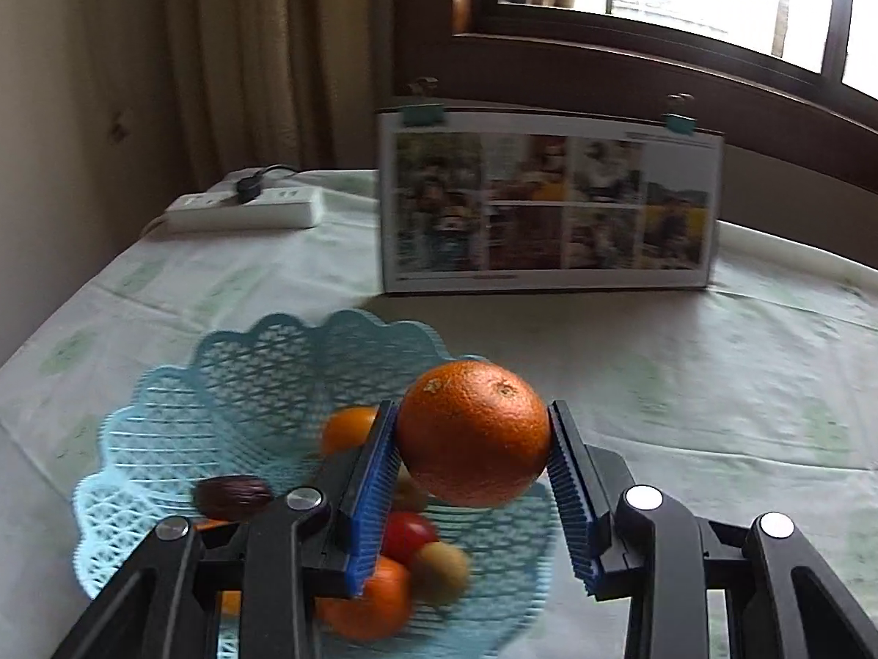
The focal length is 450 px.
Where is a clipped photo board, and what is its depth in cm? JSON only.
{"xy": [550, 208], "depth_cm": 34.4}
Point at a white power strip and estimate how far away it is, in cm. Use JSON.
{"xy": [243, 208], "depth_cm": 42.7}
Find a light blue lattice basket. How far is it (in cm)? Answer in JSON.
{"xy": [240, 385], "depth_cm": 23.1}
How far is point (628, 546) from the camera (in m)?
0.07
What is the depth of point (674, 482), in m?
0.22
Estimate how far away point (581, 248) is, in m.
0.36
